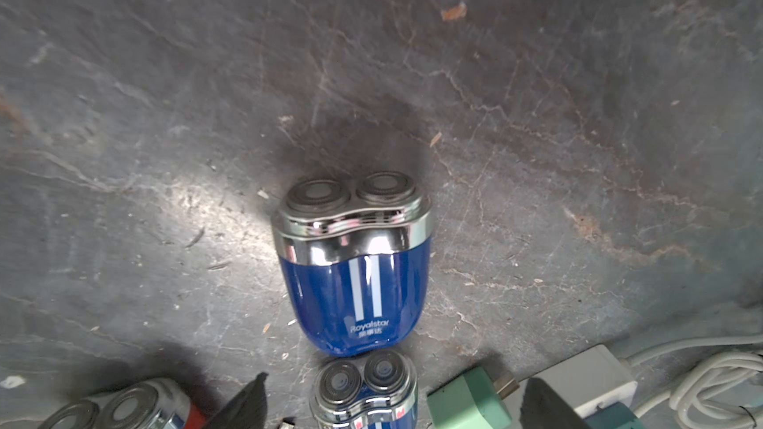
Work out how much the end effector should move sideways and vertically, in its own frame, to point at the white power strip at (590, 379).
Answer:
right by 0.148 m, then down by 0.103 m
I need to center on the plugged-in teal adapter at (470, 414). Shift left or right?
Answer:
right
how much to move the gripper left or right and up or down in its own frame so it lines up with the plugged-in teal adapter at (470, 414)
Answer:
right by 0.049 m, then down by 0.091 m
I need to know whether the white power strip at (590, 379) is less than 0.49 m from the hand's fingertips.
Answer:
yes
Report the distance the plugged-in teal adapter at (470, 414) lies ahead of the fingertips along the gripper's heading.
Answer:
0.057 m
